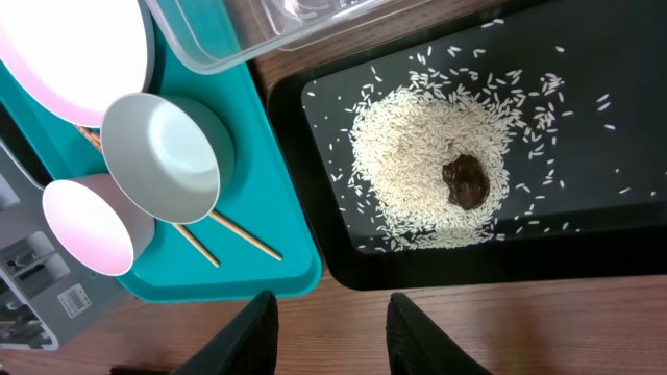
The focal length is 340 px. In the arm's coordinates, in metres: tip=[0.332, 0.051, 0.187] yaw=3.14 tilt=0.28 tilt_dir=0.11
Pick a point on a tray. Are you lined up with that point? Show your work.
Tray: at (608, 31)
Spot straight below the gripper: (401, 127)
Gap right in the picture ≈ 0.115 m
Gap up in the picture ≈ 0.068 m
Picture right, in the arm's axes = (cos(yaw), sin(yaw)) = (cos(3.14), sin(3.14)) = (-1.000, 0.002)
Picture up, in the arm's axes = (-sin(yaw), cos(yaw)) = (-0.002, -1.000)
Move = gap right × picture right + gap up × picture up = 0.115 × (-1.000, 0.002) + 0.068 × (-0.002, -1.000) = (-0.115, -0.068) m
Target = tip + move = (0.332, 0.051) + (-0.115, -0.068) = (0.217, -0.017) m
Length of the move = √((-0.115)² + (-0.068)²) = 0.134 m
Lined up (within 0.02 m)? 0.134 ≥ 0.02, so no
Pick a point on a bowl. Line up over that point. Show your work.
Bowl: at (102, 228)
Spot straight below the gripper: (401, 127)
Gap right in the picture ≈ -0.324 m
Gap up in the picture ≈ -0.144 m
Picture right, in the arm's axes = (cos(yaw), sin(yaw)) = (cos(3.14), sin(3.14)) = (-1.000, 0.002)
Picture up, in the arm's axes = (-sin(yaw), cos(yaw)) = (-0.002, -1.000)
Move = gap right × picture right + gap up × picture up = -0.324 × (-1.000, 0.002) + (-0.144) × (-0.002, -1.000) = (0.324, 0.143) m
Target = tip + move = (0.332, 0.051) + (0.324, 0.143) = (0.656, 0.194) m
Length of the move = √(0.324² + 0.143²) = 0.354 m
Lined up before moving (within 0.02 m)? 0.354 ≥ 0.02, so no
